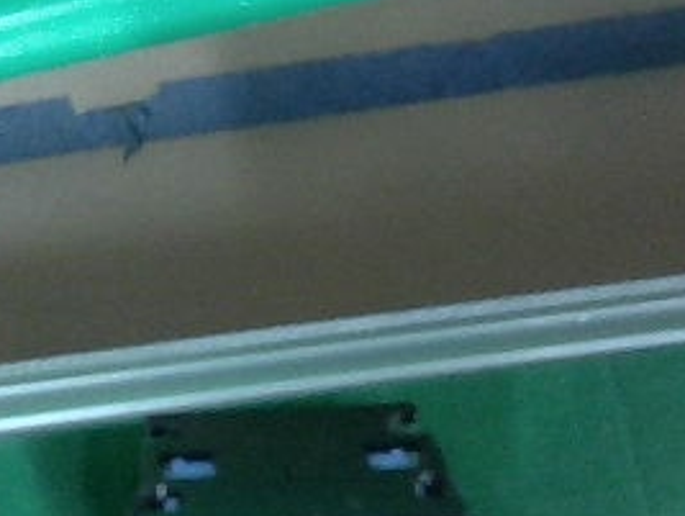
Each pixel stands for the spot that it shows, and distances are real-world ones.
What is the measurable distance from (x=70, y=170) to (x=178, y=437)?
72 millimetres

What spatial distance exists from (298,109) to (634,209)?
0.210ft

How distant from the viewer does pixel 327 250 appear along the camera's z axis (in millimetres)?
220

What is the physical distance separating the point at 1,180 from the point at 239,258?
4.5 cm

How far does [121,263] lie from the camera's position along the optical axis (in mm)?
215

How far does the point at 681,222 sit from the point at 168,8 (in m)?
0.10

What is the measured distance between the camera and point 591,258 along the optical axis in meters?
0.23

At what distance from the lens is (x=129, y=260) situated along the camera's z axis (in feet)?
0.70

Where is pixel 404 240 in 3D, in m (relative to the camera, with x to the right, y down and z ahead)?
(0.011, -0.003, 0.221)

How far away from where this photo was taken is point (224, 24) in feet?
0.59

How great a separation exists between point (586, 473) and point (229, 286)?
7.0 centimetres

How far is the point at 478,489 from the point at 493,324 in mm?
48

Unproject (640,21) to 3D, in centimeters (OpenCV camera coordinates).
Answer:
(5.1, -4.1, 21.8)

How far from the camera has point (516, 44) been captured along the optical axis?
216 millimetres

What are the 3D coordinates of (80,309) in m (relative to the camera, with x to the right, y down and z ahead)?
(-0.048, 0.009, 0.215)

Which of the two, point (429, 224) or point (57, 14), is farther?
point (429, 224)

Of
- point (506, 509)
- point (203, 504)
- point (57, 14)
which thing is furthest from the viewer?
point (506, 509)

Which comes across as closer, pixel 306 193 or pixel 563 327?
pixel 563 327

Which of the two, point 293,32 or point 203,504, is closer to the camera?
point 203,504

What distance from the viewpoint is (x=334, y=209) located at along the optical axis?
0.22 m

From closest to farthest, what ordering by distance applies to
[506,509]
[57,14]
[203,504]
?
[203,504], [57,14], [506,509]

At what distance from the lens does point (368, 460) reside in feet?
0.50

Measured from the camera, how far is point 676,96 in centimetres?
22.2
